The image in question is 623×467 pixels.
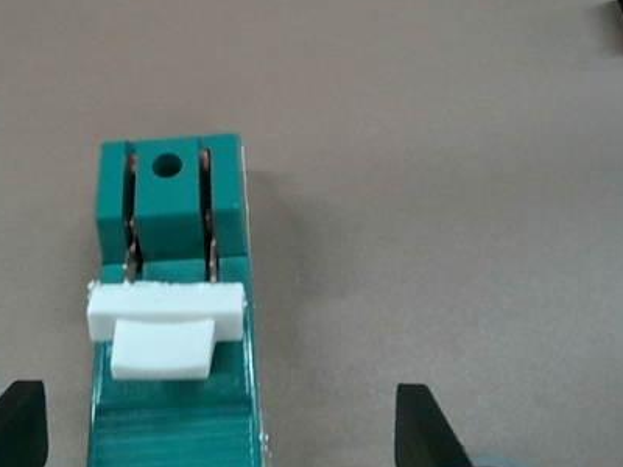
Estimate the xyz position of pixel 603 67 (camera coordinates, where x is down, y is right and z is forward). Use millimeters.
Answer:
(-72, 125, 265)

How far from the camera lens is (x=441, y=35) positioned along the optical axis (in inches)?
10.70

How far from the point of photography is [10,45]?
25.8cm

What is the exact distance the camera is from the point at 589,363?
0.656ft

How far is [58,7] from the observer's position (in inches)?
10.67

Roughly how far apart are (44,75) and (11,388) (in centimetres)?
15.9

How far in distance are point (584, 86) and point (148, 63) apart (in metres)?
0.186

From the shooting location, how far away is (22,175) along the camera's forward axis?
224 mm

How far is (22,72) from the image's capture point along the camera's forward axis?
0.820 ft

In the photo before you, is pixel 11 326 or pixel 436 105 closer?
pixel 11 326

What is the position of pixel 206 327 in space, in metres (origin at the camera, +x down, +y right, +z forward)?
(0.023, -0.025, 0.145)

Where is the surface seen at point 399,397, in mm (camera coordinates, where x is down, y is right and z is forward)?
(39, 21, 148)

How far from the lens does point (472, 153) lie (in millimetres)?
239

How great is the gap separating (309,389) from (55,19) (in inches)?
8.06

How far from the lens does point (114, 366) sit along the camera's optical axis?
0.135 metres

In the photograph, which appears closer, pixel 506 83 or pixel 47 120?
pixel 47 120

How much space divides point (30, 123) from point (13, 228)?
49mm

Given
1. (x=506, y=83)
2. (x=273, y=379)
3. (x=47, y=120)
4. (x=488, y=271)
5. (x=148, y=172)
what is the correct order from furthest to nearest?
1. (x=506, y=83)
2. (x=47, y=120)
3. (x=488, y=271)
4. (x=273, y=379)
5. (x=148, y=172)

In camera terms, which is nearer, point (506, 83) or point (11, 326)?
point (11, 326)

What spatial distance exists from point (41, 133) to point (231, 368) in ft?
0.451

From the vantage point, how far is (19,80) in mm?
248

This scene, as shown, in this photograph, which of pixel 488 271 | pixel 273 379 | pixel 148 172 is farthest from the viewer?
pixel 488 271

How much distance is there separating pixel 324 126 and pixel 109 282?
0.366 ft
